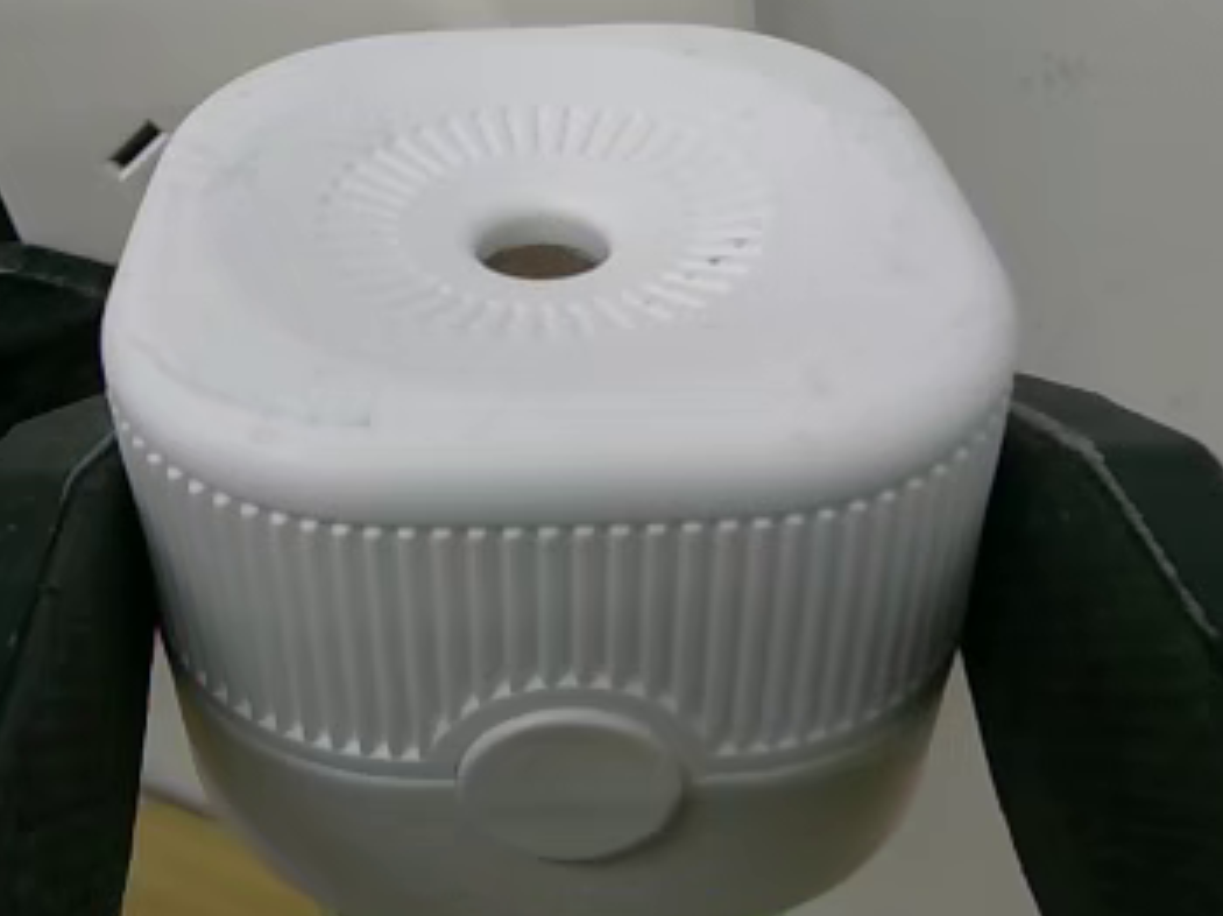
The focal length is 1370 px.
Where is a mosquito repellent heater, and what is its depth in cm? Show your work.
Position in the image: (560, 379)
Opposite edges: (134, 480), (990, 480)
Size in the image = 990 - 134 = 856 px
Physical size: about 5.0 cm
Distance from the camera = focal length * physical size / size in the image = 1370 * 5.0 / 856 = 8.0 cm
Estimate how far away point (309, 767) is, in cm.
8.2
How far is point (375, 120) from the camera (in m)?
0.103
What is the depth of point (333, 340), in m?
0.079
